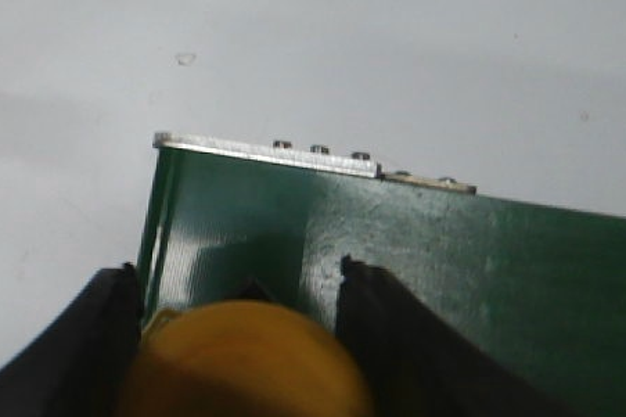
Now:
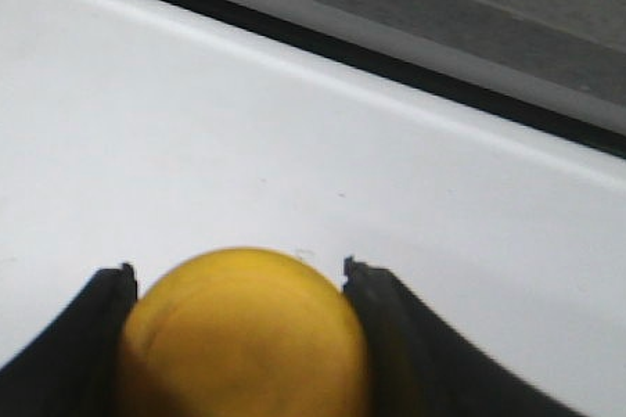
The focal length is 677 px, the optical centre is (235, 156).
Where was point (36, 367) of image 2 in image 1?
on the gripper
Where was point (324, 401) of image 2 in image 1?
moved
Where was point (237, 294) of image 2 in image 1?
moved
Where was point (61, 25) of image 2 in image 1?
out of view
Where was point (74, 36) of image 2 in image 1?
out of view
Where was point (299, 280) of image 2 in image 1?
moved
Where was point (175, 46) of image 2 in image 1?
out of view
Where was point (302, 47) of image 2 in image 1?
out of view
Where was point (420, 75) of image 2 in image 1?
out of view
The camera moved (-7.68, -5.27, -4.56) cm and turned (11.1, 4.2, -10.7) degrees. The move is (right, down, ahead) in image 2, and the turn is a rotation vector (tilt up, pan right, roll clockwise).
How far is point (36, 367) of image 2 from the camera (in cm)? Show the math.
In image 1: it moves with the camera, so can't triangulate
Estimated depth ≈ 8.6 cm
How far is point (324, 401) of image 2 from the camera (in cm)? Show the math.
In image 1: it moved, so can't triangulate
Estimated depth ≈ 9.8 cm
